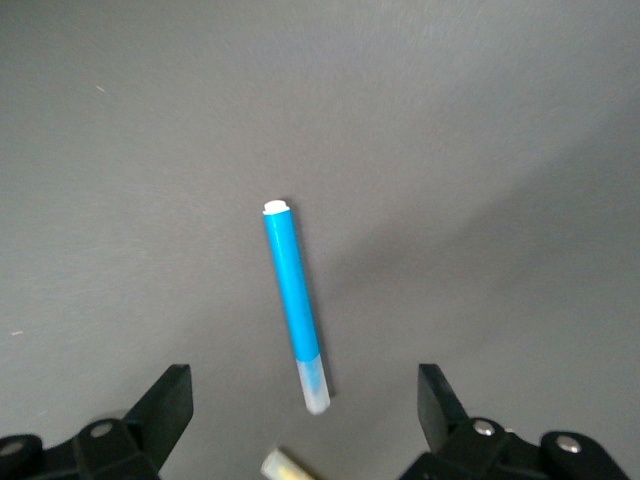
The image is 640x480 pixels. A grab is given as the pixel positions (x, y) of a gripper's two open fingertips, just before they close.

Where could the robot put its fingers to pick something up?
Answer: [[268, 315], [329, 304]]

